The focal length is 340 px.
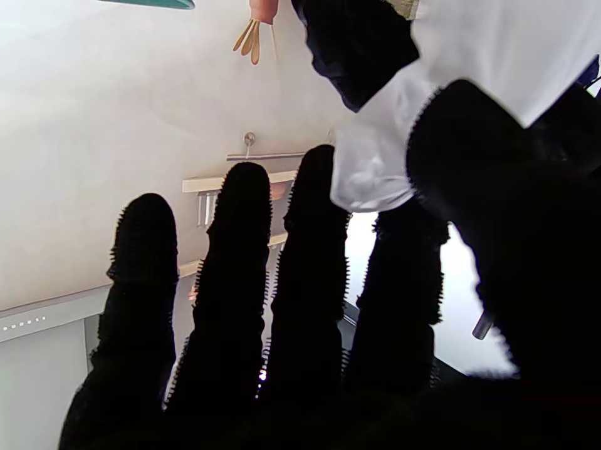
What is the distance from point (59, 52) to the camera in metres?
0.465

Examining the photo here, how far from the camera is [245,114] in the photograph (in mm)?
726

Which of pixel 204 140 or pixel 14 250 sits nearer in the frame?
pixel 14 250

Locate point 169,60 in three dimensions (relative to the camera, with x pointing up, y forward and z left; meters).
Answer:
(0.281, 0.575, 0.224)

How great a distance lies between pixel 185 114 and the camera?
628mm

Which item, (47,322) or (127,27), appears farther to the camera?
(47,322)

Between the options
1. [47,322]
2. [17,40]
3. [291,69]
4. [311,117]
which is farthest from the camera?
[311,117]

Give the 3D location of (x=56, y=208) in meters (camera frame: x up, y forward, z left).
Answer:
(0.027, 0.533, 0.391)

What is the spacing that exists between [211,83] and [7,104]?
32.0 centimetres

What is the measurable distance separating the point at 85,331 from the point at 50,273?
0.143 m

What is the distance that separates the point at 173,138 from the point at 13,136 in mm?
239

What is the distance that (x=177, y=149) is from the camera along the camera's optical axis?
2.114ft

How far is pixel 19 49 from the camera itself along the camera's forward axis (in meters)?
0.433

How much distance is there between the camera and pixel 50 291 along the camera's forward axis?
0.574 m

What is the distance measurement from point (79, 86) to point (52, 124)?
0.225 ft

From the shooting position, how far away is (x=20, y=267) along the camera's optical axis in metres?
0.529

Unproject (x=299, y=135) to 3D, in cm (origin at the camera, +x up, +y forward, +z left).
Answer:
(22.8, 86.9, 0.4)

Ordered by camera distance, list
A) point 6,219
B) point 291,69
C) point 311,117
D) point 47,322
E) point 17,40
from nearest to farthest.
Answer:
point 17,40 < point 6,219 < point 47,322 < point 291,69 < point 311,117

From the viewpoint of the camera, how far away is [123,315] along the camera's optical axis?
9.2cm

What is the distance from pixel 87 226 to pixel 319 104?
602 mm

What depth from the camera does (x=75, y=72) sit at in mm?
486

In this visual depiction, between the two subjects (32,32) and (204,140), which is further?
(204,140)

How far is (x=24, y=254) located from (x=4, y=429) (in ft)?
1.133
